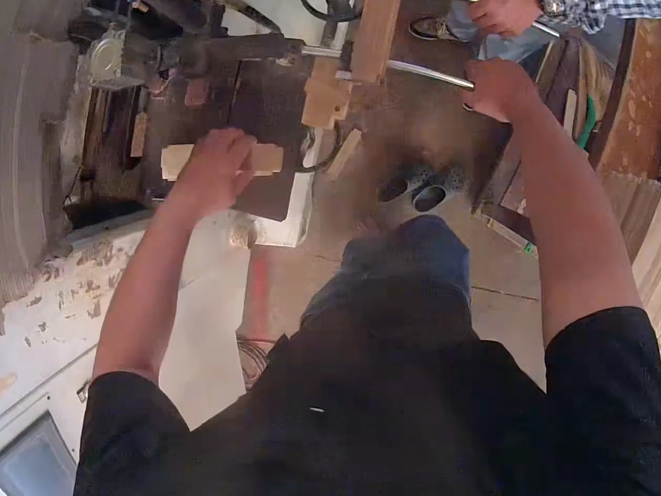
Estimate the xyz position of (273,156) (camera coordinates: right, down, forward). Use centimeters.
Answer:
(-9.4, -15.1, 51.5)

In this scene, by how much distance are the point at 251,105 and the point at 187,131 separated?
0.136 m

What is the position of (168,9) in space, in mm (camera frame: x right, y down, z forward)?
(-243, -360, 341)

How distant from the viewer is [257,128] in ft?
1.651

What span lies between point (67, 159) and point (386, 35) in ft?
4.808

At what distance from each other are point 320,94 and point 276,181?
0.162 m

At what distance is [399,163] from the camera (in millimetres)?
1220

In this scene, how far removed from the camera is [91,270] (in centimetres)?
44.3

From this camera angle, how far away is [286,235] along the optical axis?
125.2 cm

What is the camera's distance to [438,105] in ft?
3.887

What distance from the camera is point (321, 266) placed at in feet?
4.951

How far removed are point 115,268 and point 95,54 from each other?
0.385m

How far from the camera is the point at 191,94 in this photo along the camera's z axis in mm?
507

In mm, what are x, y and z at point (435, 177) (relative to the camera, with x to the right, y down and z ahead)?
(415, -279, 1209)

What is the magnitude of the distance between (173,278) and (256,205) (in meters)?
0.191

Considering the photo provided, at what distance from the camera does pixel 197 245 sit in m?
0.901

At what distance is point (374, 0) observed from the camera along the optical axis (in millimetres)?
377
